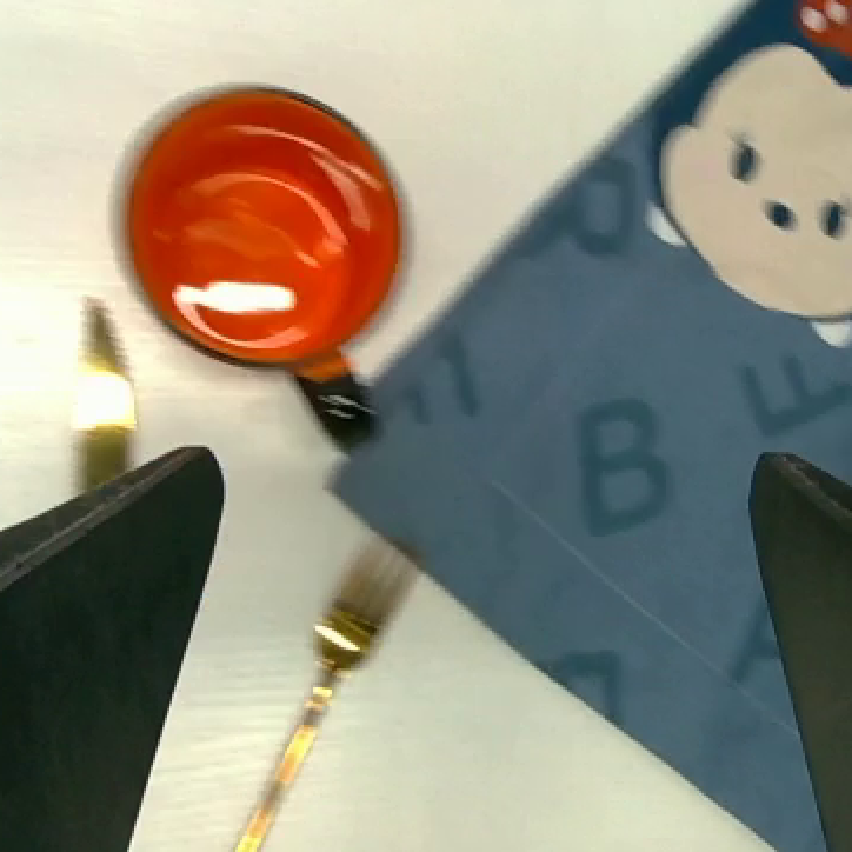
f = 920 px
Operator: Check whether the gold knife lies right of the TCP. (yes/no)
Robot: No.
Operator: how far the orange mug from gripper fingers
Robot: The gap between the jaw tips and the orange mug is about 18 centimeters.
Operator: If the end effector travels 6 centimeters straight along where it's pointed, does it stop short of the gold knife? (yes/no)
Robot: Yes.
